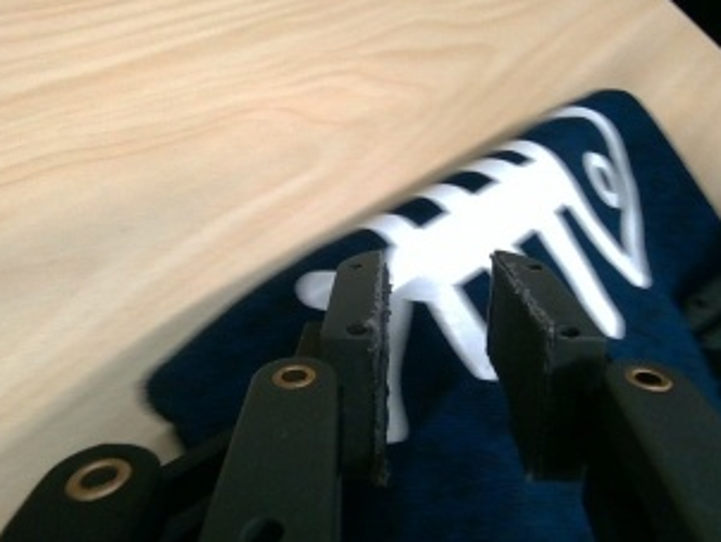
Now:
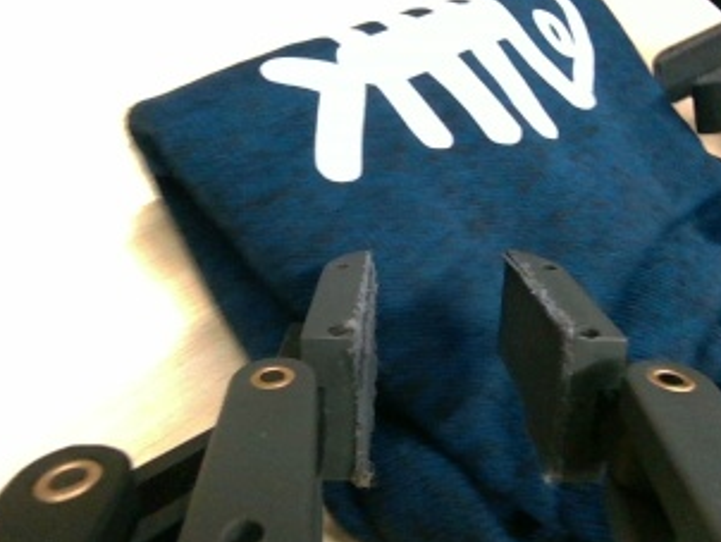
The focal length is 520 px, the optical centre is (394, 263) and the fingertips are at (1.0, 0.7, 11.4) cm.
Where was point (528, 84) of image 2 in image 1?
[591, 264]
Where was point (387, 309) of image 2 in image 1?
out of view
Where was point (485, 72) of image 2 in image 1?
[550, 259]
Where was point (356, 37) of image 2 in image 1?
[404, 229]
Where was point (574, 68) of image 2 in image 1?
[622, 224]
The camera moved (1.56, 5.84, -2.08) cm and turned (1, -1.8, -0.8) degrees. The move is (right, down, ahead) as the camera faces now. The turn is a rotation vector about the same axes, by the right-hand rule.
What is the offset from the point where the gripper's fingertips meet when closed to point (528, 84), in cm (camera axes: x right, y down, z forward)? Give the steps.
Match in image 1: (591, 264)
Lens distortion: small
With the camera's turn undone = (591, 264) rotated by (-1, 1.8, 0.8) degrees = (610, 276)
Parallax in y = 276 - 84 = 192 px
Pixels from centre = 276 - 263 = 13 px
Depth = (focal length * move down - pixels from centre * move ahead) / parallax = (520 * 5.84 - 13 * (-2.08)) / 192 = (3036.8 - (-27.04)) / 192 = 3063.84 / 192 = 16.0 cm
Right of the camera = (x - centre x) * depth / focal length = (528 - 394) * 16.0 / 520 = 4.1 cm
Down from the camera = (y - centre y) * depth / focal length = (84 - 263) * 16.0 / 520 = -5.5 cm
Offset = (right, down, depth) - fingertips = (4.1, -5.5, 16.0) - (1.0, 0.7, 11.4) = (3.1, -6.2, 4.6) cm
Between the fingers? no
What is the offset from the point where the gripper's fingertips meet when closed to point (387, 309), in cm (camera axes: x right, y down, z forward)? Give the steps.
Match in image 1: out of view, so can't triangulate
Estimated depth ~ 10.2 cm
Right of the camera = (x - centre x) * depth / focal length = (387 - 394) * 10.2 / 520 = -0.1 cm
Down from the camera = (y - centre y) * depth / focal length = (309 - 263) * 10.2 / 520 = 0.9 cm
Offset = (right, down, depth) - fingertips = (-0.1, 0.9, 10.2) - (1.0, 0.7, 11.4) = (-1.1, 0.2, -1.2) cm
Between the fingers? yes
